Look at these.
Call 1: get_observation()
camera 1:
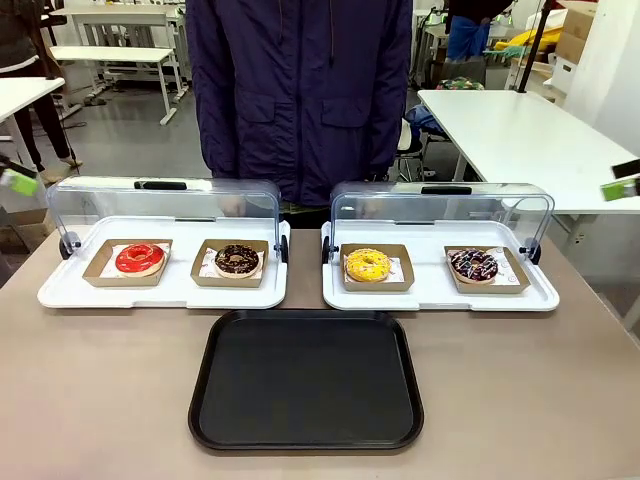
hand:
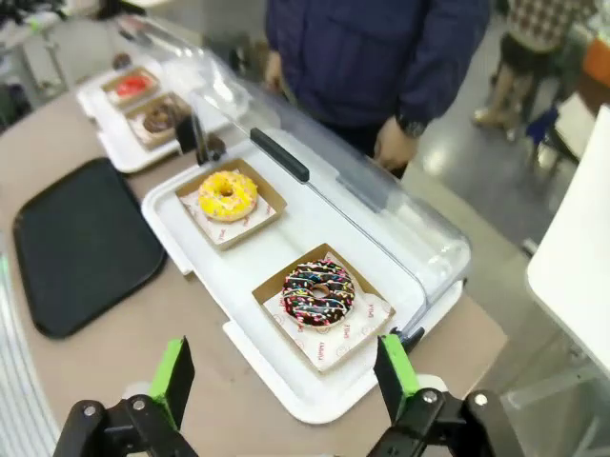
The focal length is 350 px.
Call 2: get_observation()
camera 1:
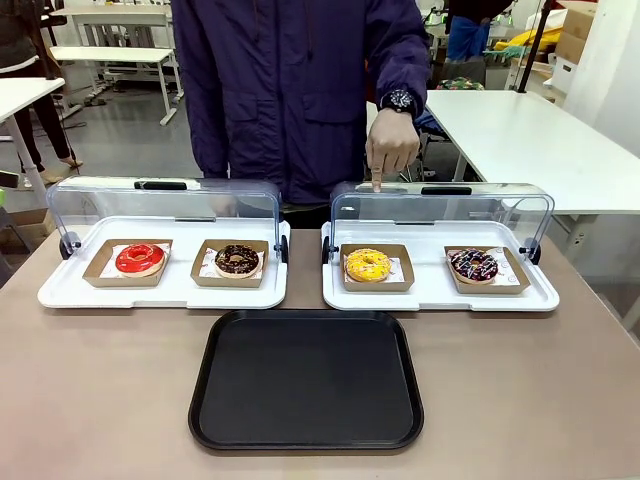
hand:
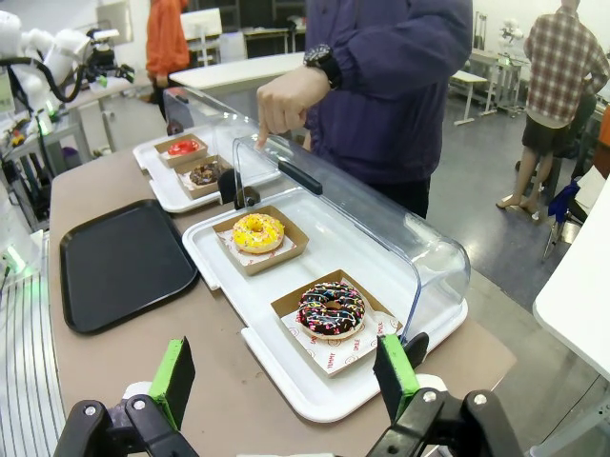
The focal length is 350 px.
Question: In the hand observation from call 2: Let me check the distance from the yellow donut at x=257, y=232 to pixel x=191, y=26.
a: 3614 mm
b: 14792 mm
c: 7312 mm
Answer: a

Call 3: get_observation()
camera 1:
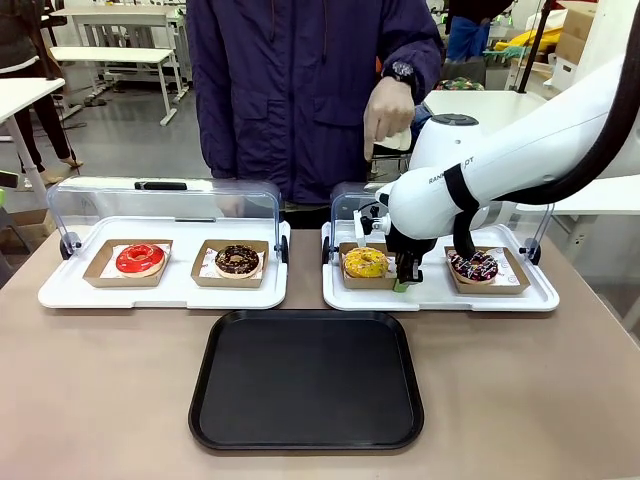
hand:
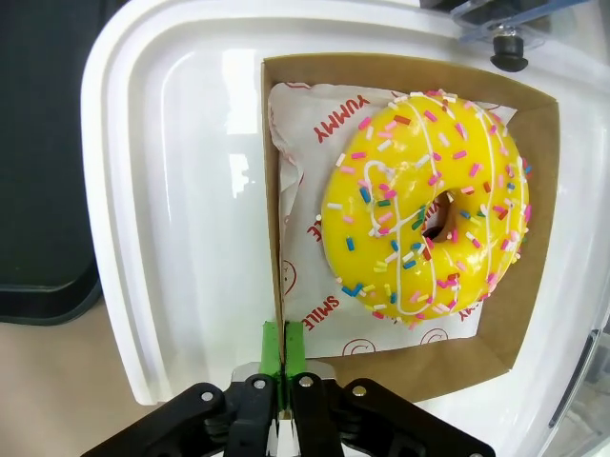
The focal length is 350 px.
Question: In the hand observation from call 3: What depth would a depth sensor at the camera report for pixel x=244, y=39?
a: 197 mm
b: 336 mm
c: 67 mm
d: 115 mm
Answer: d

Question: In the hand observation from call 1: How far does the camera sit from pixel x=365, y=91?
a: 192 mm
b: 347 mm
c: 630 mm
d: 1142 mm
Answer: c

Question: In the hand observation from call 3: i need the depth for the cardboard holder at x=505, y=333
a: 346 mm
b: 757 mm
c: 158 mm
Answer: c

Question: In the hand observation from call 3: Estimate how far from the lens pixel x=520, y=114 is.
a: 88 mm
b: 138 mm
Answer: b

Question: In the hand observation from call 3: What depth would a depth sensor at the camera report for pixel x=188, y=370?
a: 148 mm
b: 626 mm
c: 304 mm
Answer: a

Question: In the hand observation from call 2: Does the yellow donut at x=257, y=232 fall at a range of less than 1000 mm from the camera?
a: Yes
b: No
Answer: a

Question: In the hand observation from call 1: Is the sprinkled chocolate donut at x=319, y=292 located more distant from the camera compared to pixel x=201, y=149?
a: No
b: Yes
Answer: a

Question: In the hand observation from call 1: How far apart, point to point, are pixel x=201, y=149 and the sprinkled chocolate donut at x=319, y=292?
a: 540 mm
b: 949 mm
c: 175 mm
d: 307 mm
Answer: d

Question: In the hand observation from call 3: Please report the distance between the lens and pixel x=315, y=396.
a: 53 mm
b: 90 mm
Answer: b

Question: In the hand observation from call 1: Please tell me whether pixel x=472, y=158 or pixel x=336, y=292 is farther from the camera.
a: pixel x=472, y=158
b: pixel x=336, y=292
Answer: a

